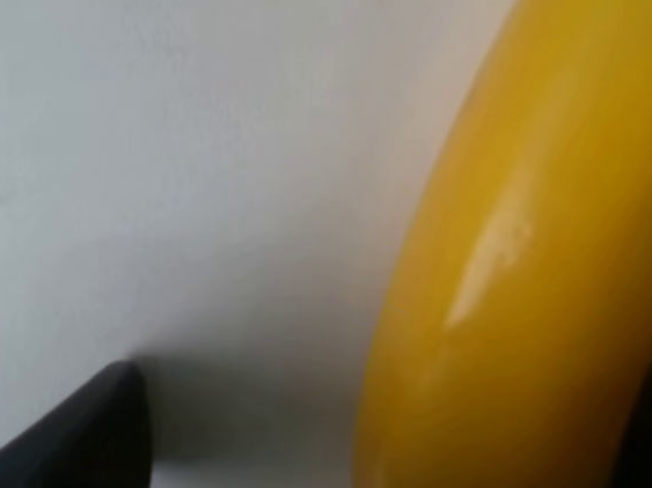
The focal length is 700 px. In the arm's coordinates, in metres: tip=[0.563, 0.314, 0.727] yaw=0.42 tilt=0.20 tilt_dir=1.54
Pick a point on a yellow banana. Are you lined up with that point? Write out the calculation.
Yellow banana: pixel (554, 245)
Where the gripper would land: (364, 385)
Offset right in the picture: about 0.022 m
Offset up in the picture: about 0.032 m
Picture right, in the arm's axes = (cos(yaw), sin(yaw)) = (cos(0.42), sin(0.42)) = (0.913, 0.408)
Picture up, in the arm's axes = (-sin(yaw), cos(yaw)) = (-0.408, 0.913)
Move = offset right * picture right + offset up * picture up = 0.022 * (0.913, 0.408) + 0.032 * (-0.408, 0.913) = (0.007, 0.038) m
Goal = tip + move = (0.563, 0.314) + (0.007, 0.038) = (0.570, 0.352) m
Length of the move = sqrt(0.007^2 + 0.038^2) = 0.039 m
Lined up (within 0.02 m)? 0.039 >= 0.02, so no
